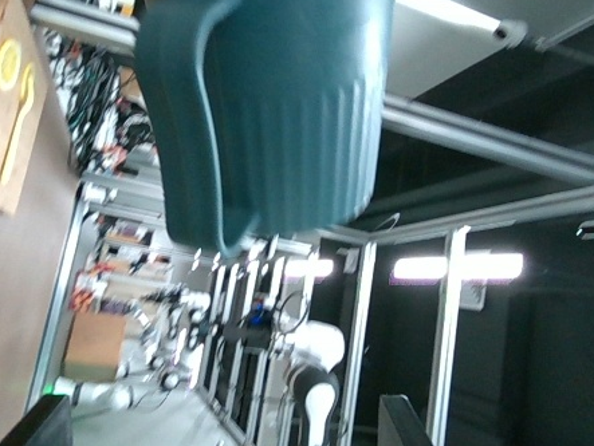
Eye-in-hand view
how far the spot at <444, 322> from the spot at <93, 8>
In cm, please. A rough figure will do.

125 cm.

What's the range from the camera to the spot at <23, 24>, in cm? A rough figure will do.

63 cm.

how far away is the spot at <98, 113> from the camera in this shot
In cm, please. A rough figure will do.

157 cm.

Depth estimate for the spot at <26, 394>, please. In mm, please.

1614 mm.

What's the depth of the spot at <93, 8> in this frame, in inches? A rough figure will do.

28 in.

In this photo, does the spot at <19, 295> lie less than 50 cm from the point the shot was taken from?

Nope.

